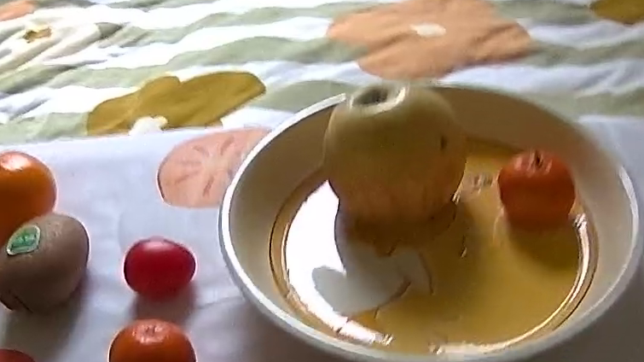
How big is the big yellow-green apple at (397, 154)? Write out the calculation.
True size ≈ 6.9 cm
Edge pixels: (323, 154), (466, 154)
Apparent size = 466 - 323 = 143 px
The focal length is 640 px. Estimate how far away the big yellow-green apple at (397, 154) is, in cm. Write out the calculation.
Depth = focal length × true size / apparent size = 640 × 6.9 / 143 = 30.9 cm
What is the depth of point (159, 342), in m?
0.26
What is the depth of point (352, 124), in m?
0.29
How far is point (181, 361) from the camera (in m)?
0.26
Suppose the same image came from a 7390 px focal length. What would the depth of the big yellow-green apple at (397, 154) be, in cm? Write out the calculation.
Depth = focal length × true size / apparent size = 7390 × 6.9 / 143 = 356.6 cm
